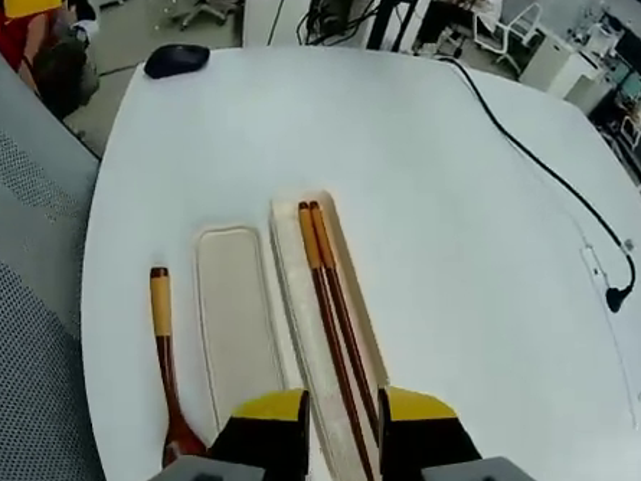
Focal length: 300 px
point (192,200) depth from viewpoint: 10 in
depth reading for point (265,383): 8 in
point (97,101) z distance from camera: 58 in
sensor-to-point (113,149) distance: 11 in
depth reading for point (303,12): 62 in
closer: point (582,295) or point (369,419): Point (369,419)
